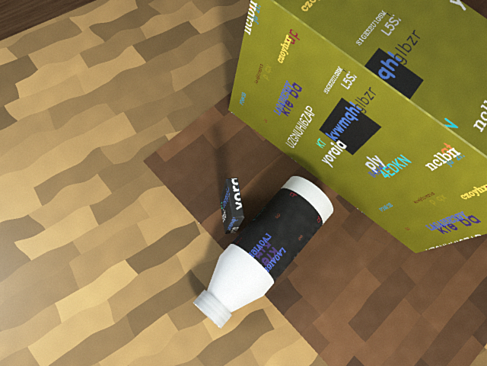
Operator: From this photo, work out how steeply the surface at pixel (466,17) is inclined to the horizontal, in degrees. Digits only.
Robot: 0
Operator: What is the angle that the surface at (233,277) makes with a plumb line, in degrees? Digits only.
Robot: 64
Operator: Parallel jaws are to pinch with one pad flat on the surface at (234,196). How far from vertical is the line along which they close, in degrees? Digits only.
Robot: 0
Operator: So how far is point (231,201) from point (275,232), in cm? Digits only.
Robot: 4.6
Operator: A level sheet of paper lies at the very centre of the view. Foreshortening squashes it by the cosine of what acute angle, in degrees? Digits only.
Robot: 18
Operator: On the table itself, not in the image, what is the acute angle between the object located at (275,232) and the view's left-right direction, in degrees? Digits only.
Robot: 49
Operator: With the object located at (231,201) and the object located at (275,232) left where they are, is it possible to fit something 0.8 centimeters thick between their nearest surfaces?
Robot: no
